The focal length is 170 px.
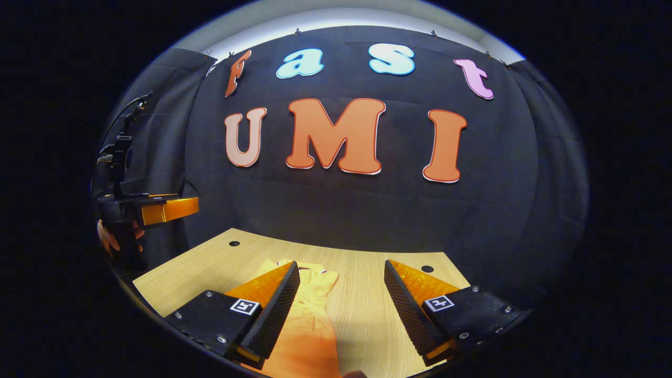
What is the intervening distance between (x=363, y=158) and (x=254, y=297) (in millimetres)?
544

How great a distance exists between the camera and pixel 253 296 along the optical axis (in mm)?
81

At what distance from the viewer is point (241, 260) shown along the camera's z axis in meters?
0.505

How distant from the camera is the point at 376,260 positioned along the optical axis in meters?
0.606

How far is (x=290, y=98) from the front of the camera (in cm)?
53.8

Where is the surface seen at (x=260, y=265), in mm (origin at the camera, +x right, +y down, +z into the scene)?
(-268, 284, 501)

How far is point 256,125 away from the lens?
23.42 inches

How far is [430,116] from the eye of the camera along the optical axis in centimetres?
46.4

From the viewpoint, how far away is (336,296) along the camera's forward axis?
1.286 feet

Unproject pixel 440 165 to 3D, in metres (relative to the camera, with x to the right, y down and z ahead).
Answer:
(0.367, -0.116, 0.511)

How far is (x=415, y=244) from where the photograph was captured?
63.6 cm

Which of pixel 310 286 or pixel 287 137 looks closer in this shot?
pixel 310 286

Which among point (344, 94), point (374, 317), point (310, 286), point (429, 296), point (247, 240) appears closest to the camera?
point (429, 296)

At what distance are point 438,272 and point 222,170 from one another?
1.067 meters

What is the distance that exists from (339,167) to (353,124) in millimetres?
181

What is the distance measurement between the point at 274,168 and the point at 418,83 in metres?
0.677

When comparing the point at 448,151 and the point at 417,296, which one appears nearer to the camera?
the point at 417,296

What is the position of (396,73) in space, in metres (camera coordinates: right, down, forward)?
(0.216, -0.499, 0.439)

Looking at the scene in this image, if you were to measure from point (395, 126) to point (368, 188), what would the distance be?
26.6 cm

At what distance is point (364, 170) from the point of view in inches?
22.63

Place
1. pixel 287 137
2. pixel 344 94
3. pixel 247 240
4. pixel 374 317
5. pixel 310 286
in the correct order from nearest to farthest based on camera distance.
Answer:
pixel 374 317 < pixel 310 286 < pixel 344 94 < pixel 287 137 < pixel 247 240

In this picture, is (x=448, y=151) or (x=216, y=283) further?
(x=448, y=151)

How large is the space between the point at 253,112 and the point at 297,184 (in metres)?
0.412
